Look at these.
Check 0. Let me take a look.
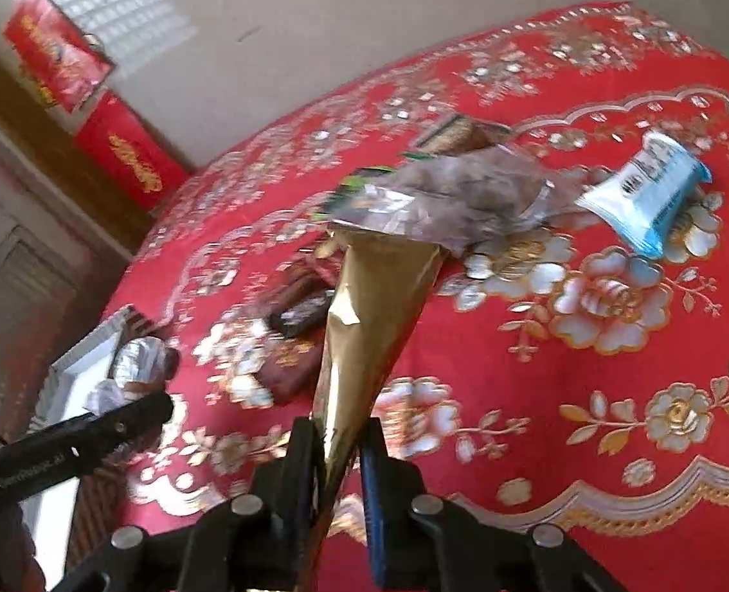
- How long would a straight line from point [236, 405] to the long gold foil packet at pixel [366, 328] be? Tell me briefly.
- The distance is about 16.3 centimetres.
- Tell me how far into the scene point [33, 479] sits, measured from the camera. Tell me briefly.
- About 10.3 centimetres from the camera.
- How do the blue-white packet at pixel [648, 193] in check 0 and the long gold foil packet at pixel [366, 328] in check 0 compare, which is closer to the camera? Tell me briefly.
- The long gold foil packet is nearer.
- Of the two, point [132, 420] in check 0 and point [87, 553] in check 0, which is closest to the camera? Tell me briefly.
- Looks like point [132, 420] in check 0.
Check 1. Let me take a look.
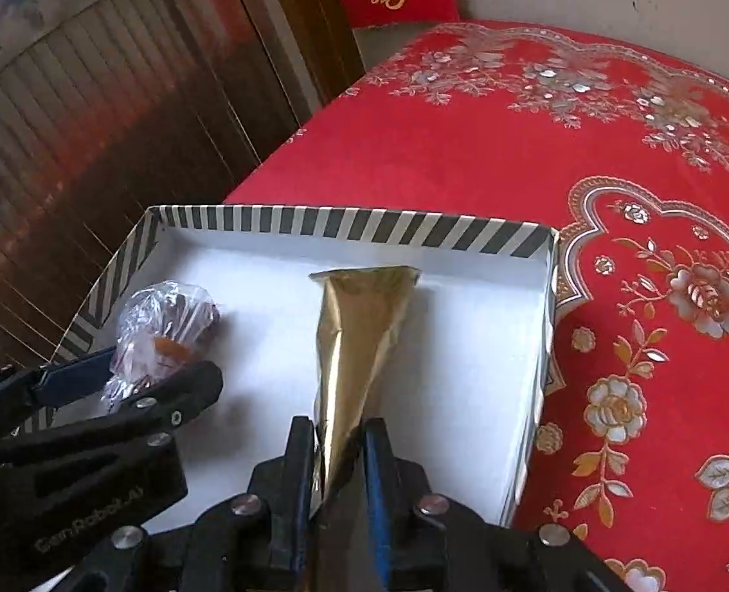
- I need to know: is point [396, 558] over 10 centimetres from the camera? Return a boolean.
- false
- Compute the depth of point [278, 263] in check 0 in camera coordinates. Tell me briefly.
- Depth: 31.7 centimetres.
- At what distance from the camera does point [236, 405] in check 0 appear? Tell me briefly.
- 24.0 centimetres from the camera.
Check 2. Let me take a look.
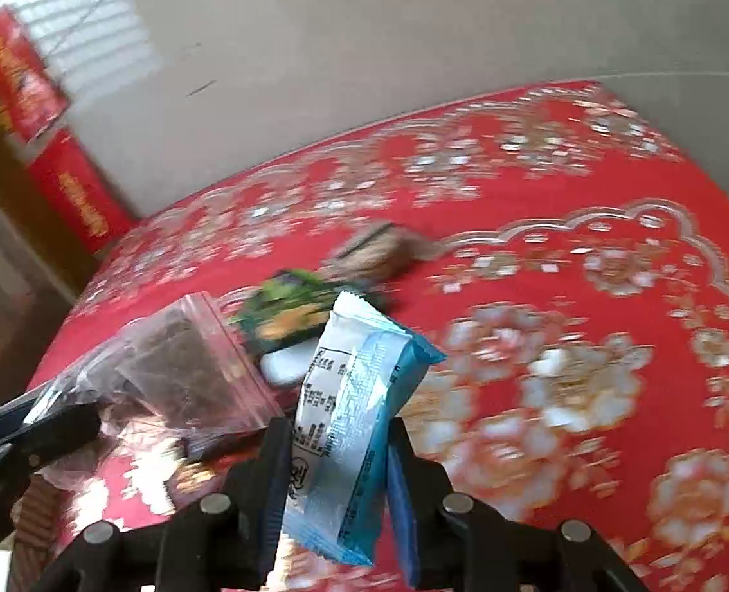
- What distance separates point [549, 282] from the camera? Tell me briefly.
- I'd estimate 23.2 centimetres.
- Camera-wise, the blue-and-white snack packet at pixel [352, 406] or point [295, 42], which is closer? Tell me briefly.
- The blue-and-white snack packet at pixel [352, 406] is nearer the lens.
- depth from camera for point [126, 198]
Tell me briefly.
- 64.1 centimetres, roughly.
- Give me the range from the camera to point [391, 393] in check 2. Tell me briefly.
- Maybe 11.0 centimetres.
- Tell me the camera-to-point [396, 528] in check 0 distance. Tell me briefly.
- Around 7.2 centimetres.
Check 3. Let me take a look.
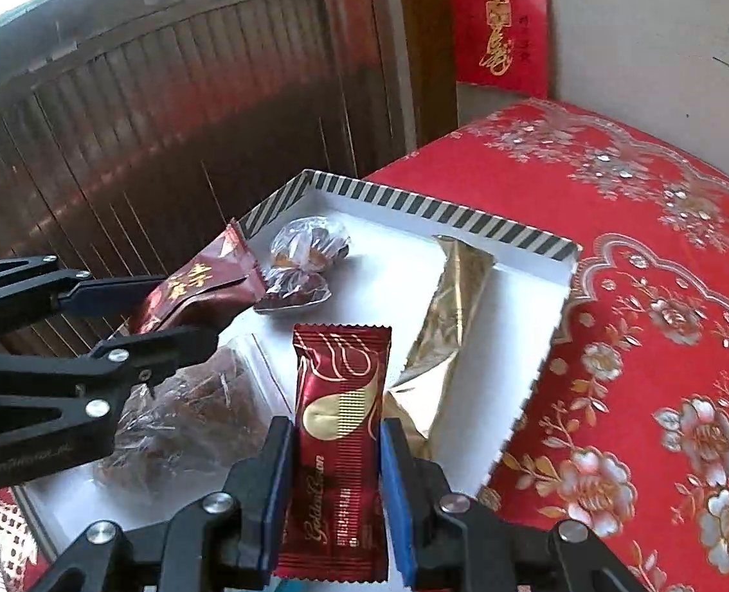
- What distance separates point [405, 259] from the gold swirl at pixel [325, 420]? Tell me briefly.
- ~17.6 centimetres
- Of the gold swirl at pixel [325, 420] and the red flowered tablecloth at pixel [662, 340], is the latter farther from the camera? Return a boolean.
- true
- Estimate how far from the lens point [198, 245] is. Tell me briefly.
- 51.1 centimetres or so.
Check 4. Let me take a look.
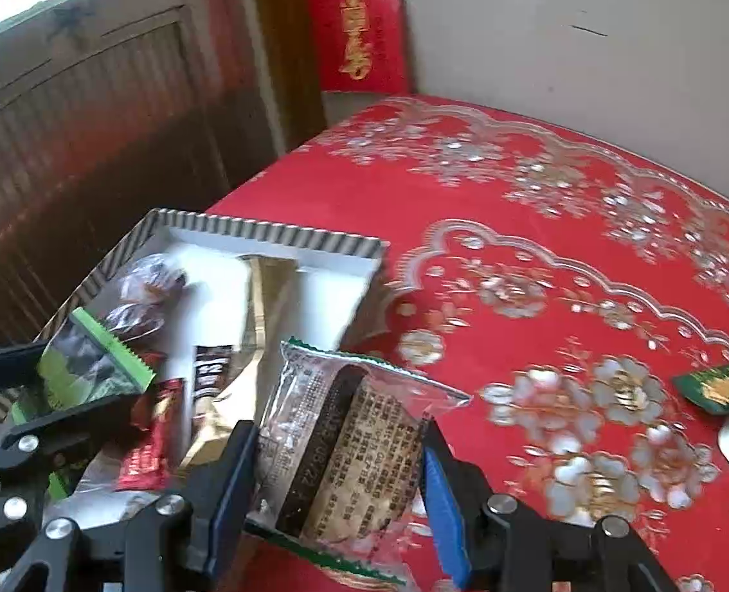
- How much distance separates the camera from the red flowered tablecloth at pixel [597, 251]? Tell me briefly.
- It's 29.9 centimetres away.
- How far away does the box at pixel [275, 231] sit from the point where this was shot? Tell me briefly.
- I'd say 28.3 centimetres.
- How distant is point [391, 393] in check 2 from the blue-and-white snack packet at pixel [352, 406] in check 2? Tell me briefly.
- Approximately 1.2 centimetres.
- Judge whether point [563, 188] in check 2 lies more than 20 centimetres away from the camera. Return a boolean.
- true
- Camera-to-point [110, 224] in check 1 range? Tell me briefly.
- Estimated at 38.3 centimetres.
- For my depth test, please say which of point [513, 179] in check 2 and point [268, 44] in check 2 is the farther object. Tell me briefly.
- I'd go with point [268, 44] in check 2.
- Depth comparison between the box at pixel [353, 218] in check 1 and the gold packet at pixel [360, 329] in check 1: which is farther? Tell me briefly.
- I'd go with the box.
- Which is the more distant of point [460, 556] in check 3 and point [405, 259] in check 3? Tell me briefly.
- Point [405, 259] in check 3 is the farther one.
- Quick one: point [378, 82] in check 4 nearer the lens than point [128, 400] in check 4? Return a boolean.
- false
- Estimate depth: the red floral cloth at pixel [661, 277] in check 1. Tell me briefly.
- 15.1 centimetres.
